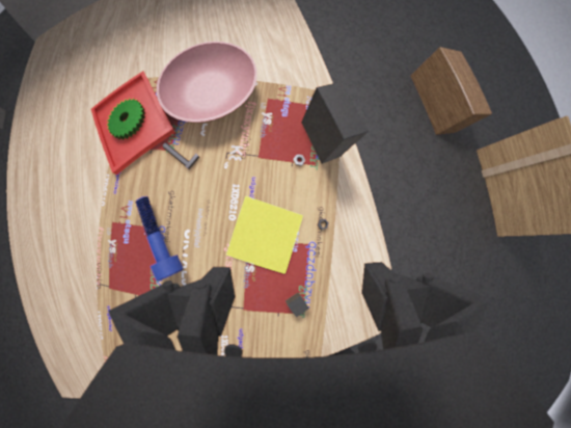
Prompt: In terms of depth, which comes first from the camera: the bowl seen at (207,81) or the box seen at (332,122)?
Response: The box is nearer.

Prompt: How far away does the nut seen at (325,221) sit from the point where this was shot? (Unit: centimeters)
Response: 30.9 cm, roughly.

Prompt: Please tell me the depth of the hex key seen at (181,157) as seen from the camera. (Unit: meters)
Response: Its depth is about 0.291 m.

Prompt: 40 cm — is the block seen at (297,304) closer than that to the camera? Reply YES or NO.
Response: YES.

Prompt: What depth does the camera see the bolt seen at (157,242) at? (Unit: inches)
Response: Somewhere near 10.2 in.

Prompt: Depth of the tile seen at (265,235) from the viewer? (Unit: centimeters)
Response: Approximately 29.8 cm.

